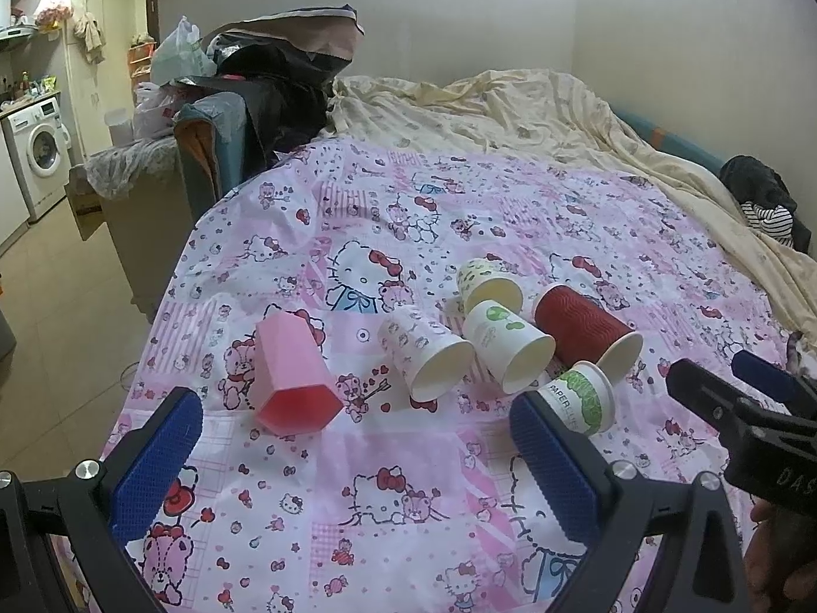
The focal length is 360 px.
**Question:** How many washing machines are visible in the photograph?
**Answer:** One washing machine

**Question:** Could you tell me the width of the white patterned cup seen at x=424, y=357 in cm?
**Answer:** approx. 5.8 centimeters

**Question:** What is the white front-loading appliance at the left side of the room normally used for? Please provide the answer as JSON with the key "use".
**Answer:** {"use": "washing clothes"}

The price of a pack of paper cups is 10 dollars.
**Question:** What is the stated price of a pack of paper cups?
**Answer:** 10 dollars

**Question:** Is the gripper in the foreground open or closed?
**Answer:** It is open

